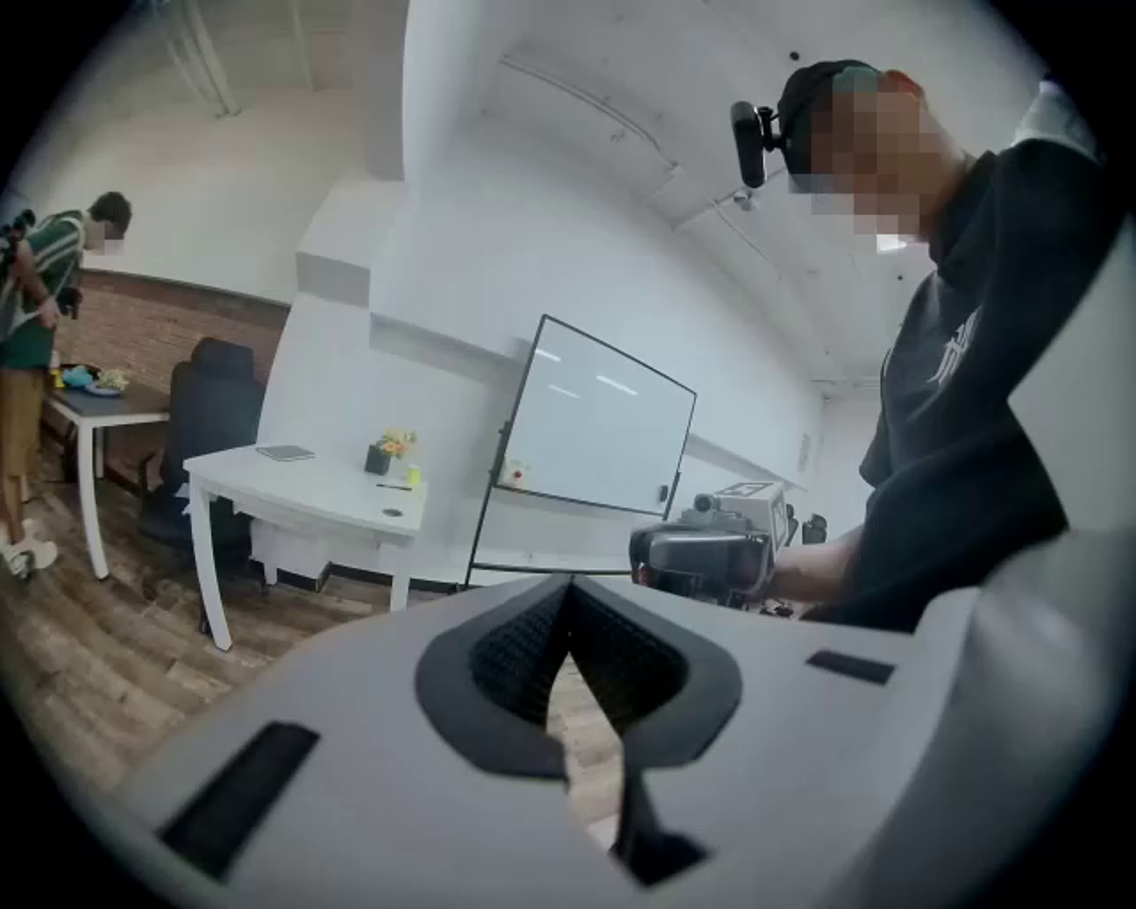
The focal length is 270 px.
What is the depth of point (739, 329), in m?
2.13
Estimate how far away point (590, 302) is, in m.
1.49
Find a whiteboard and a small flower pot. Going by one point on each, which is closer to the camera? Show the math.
Whiteboard: pixel (597, 434), depth ≈ 143.5 cm
Small flower pot: pixel (377, 466), depth ≈ 102.2 cm
Compare the depths: 102.2 < 143.5
Closer to the camera: small flower pot
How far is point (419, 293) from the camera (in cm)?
110.7
